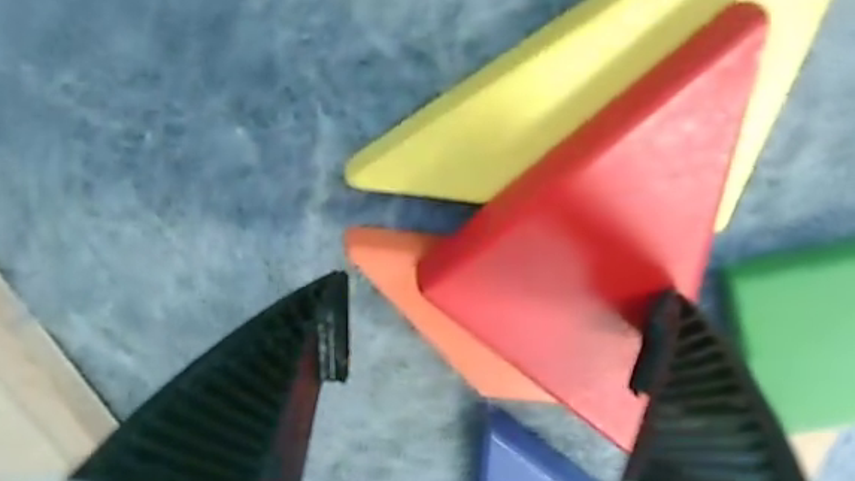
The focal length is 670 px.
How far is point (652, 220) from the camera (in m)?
0.106
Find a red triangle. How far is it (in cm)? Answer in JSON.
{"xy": [554, 271], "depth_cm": 11.2}
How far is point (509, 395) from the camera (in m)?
0.139
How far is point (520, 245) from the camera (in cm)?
10.9
